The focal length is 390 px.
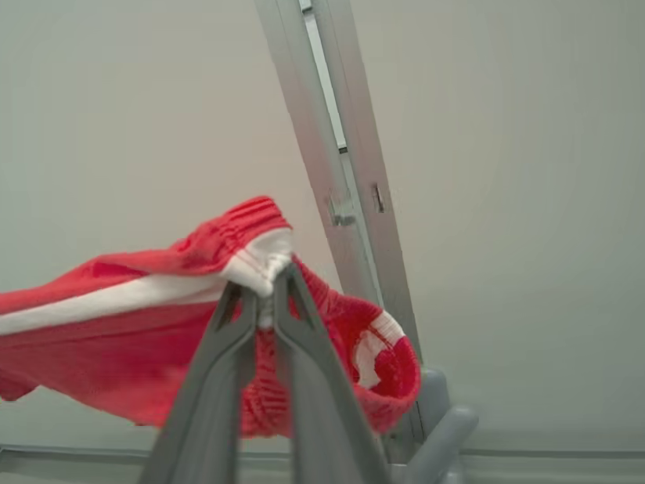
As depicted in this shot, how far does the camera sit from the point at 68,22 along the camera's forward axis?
0.367 meters

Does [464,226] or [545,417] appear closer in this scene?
[464,226]

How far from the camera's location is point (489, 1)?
339mm

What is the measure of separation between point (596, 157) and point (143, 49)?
1.431 ft

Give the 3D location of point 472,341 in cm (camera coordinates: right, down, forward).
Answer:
(16.2, 11.0, 46.0)

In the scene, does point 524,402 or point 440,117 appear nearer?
point 440,117

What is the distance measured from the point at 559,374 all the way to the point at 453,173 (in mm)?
255

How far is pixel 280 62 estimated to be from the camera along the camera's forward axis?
1.202ft

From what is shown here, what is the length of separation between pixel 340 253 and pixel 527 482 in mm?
378

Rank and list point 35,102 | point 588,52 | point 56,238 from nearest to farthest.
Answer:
point 588,52 → point 35,102 → point 56,238

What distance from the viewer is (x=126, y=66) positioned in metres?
0.381

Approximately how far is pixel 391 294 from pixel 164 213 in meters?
0.281

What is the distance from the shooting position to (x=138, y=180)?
16.93 inches

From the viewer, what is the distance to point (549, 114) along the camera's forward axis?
1.200 feet

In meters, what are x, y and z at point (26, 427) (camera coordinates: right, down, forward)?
(-0.567, 0.361, 0.644)

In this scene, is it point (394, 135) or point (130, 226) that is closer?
point (394, 135)

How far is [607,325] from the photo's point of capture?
1.414ft

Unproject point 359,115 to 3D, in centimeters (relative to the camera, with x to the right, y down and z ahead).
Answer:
(3.4, -12.2, 38.3)

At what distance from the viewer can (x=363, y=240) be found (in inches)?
16.98

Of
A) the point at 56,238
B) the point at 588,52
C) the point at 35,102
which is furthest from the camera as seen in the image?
the point at 56,238

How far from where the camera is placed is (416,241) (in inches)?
16.71

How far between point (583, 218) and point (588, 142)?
70 mm

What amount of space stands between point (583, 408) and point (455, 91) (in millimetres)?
375
